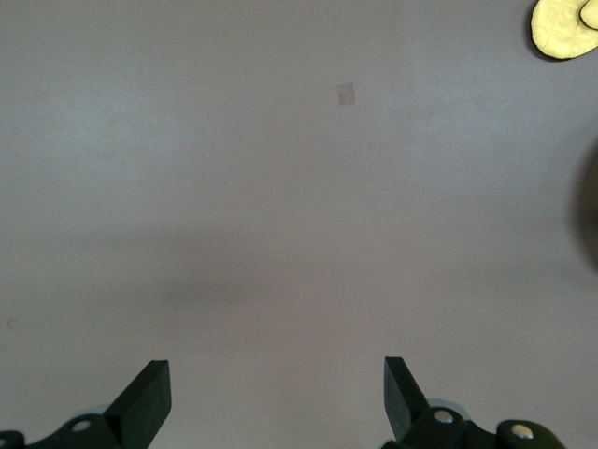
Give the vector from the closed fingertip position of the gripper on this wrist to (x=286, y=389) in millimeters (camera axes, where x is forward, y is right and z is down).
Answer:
(457, -16, 215)

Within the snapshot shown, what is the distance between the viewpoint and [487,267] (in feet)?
1.866

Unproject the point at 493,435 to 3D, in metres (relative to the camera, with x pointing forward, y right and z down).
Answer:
(0.102, 0.055, 0.059)

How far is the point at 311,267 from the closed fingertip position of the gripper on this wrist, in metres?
0.418

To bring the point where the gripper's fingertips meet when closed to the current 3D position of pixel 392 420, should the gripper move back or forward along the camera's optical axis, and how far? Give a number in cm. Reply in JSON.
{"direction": "back", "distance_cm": 2.9}

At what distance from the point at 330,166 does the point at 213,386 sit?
0.426 metres

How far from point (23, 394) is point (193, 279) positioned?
0.392 m

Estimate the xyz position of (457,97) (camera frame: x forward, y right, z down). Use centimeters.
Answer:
(52.8, 22.8, -19.2)

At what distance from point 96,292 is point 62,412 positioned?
247 mm

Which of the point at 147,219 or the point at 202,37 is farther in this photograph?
the point at 147,219

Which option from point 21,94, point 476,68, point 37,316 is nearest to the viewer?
point 476,68

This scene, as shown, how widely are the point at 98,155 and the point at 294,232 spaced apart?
33.3 cm

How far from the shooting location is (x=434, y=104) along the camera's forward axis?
532 mm

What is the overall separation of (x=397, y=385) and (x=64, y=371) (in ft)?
2.338

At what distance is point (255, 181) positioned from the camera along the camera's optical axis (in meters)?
0.563

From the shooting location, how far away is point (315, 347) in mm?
605

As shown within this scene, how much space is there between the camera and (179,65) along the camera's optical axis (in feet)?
1.771

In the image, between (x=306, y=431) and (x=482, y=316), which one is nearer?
(x=482, y=316)

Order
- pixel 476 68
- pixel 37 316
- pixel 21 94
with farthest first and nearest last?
pixel 37 316
pixel 21 94
pixel 476 68

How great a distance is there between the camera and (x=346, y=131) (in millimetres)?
544

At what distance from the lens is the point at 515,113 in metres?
0.528

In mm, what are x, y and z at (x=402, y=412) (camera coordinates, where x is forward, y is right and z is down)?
(122, 34, 62)

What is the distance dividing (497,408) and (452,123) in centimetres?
48.0

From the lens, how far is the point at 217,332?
0.610 meters

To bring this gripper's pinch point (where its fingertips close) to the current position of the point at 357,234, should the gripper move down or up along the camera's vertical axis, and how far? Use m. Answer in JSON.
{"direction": "up", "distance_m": 0.053}

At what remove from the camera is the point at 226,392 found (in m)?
0.628

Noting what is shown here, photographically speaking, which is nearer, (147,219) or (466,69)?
(466,69)
